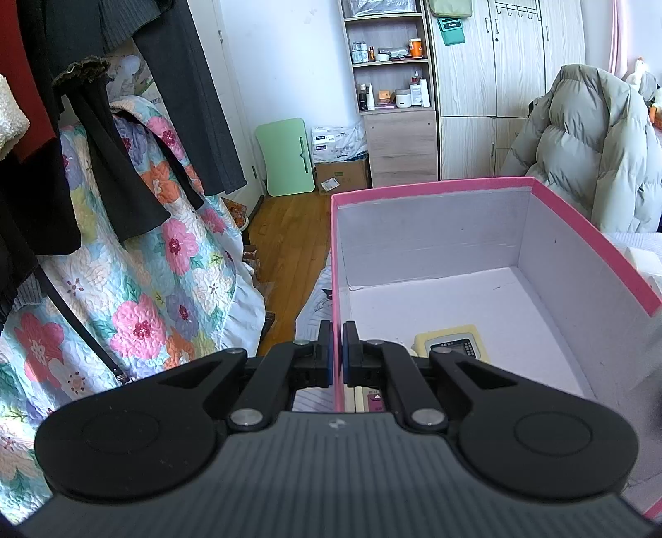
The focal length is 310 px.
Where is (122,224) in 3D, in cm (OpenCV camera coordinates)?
(-51.3, -7.5, 62.3)

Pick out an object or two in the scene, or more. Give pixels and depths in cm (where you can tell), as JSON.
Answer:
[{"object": "floral quilt", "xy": [137, 282], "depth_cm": 58.5}, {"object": "grey puffer jacket", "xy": [588, 141]}, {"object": "cream remote control", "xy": [453, 346]}, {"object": "pink box", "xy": [435, 188], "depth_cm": 25.8}]

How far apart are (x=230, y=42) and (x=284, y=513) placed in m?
2.409

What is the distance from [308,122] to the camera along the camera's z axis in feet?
6.799

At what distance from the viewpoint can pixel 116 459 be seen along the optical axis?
0.039 m

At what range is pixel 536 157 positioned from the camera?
1010 millimetres

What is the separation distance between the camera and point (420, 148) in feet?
5.927

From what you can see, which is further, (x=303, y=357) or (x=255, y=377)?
(x=303, y=357)

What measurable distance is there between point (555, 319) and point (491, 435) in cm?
24.4

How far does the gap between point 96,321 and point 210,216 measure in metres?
0.566

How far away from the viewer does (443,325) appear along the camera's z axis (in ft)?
0.870

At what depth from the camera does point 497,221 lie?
27.3cm

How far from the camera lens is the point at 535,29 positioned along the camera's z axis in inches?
46.39

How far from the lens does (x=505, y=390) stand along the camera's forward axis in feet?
0.208

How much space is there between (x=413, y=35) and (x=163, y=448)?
2.139 meters

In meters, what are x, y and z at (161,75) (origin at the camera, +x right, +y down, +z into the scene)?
(-0.447, -0.467, 0.611)

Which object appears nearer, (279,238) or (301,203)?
(279,238)

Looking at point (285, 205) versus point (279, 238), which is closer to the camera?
point (279, 238)
